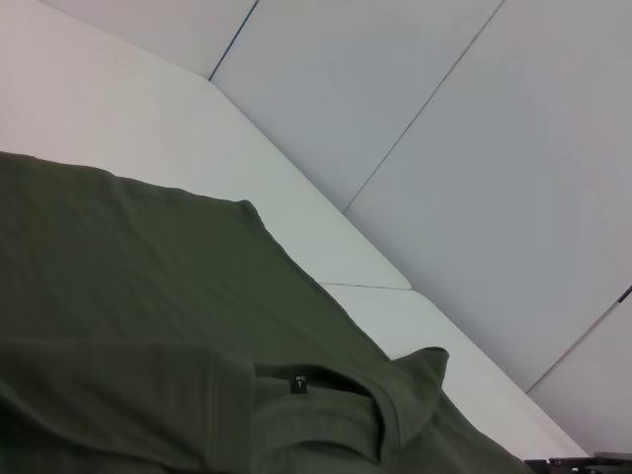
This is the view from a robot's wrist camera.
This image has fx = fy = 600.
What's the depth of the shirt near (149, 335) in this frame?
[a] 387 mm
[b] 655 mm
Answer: a
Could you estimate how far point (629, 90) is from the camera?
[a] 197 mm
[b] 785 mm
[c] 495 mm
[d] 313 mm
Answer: b
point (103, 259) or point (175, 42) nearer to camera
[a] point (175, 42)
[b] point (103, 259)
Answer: b
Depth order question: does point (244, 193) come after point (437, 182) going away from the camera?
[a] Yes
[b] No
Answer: b
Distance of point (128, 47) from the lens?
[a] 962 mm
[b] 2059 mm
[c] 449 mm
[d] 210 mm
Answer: a
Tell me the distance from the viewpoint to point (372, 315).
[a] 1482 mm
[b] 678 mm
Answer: b
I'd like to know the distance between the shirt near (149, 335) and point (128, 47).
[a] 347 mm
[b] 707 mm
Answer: b
